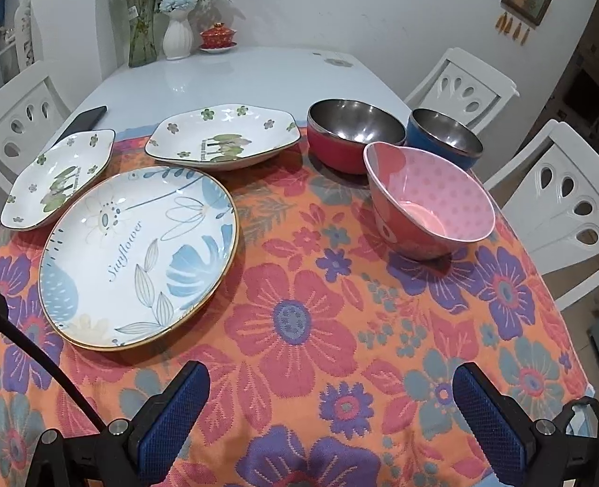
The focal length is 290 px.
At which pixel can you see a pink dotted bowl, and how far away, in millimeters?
(430,202), 312 millimeters

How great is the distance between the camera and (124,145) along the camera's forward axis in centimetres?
35.4

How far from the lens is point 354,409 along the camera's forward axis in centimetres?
17.8

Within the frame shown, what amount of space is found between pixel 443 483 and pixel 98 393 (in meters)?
0.270

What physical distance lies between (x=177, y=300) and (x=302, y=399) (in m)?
0.122

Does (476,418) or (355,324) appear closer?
(476,418)

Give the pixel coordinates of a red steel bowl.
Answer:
(352, 136)

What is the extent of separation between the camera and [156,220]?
0.261 meters

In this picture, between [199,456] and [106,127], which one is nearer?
[199,456]

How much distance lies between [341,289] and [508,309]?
0.190 meters

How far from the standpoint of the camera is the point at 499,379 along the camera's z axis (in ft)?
0.639

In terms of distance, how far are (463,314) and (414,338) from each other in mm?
62

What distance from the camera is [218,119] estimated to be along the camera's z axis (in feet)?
1.279

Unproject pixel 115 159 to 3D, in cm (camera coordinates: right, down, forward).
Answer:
(-25.5, -12.4, 33.1)

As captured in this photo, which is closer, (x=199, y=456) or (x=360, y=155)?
(x=199, y=456)

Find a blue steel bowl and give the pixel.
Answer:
(444,136)

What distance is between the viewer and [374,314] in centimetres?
23.0

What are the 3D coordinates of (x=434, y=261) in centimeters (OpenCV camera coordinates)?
(13.8, 1.6, 27.4)

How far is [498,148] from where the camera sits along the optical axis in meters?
1.260

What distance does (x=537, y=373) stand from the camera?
0.648 ft
